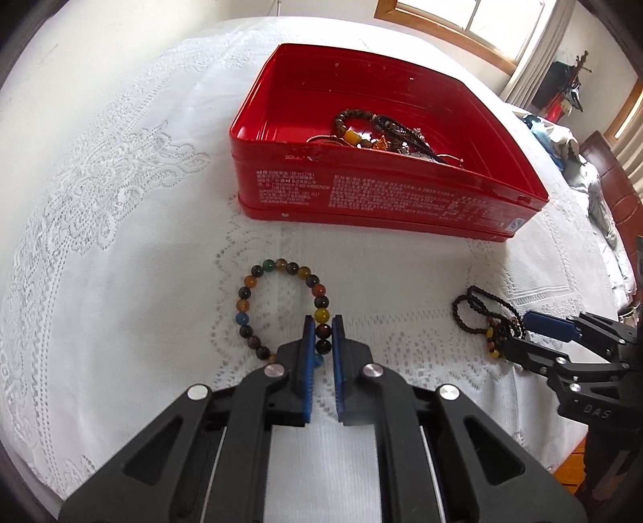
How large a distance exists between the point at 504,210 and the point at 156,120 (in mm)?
383

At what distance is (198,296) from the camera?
0.460 ft

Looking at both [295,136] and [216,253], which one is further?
[295,136]

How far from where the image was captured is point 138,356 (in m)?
0.12

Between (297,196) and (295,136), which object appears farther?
(295,136)

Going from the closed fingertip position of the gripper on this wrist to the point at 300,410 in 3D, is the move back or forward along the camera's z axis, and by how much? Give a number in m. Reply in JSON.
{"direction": "back", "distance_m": 0.063}

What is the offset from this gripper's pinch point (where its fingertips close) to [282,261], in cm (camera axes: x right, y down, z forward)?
(-2.5, -3.7, 2.5)

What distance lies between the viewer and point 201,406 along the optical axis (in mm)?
60

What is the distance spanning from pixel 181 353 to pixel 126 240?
0.341ft

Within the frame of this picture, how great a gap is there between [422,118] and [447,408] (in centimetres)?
33.8

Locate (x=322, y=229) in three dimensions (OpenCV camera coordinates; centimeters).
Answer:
(0.0, -2.4, 17.1)

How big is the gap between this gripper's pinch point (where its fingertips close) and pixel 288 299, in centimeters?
3.0

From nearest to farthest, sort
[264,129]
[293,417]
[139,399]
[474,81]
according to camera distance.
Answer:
[293,417]
[139,399]
[264,129]
[474,81]

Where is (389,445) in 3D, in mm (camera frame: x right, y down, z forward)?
(17, 45, 48)

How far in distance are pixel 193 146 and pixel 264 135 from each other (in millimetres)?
72

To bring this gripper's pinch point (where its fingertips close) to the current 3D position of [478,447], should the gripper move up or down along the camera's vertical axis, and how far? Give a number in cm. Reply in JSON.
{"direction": "down", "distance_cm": 2.0}

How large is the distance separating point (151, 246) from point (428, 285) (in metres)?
0.20

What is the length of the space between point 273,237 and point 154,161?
0.16 metres

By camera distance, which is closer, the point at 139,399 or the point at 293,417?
the point at 293,417

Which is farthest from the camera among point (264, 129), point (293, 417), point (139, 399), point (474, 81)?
point (474, 81)

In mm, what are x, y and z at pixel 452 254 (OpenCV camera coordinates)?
(103, -8, 178)

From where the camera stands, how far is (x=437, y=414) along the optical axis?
6.2cm

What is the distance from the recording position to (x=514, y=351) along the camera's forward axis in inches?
5.08

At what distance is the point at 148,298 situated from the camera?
13.4cm

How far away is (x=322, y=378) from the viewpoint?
12.9 centimetres

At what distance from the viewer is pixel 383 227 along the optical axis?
0.579 feet

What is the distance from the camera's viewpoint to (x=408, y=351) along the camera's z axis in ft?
0.46
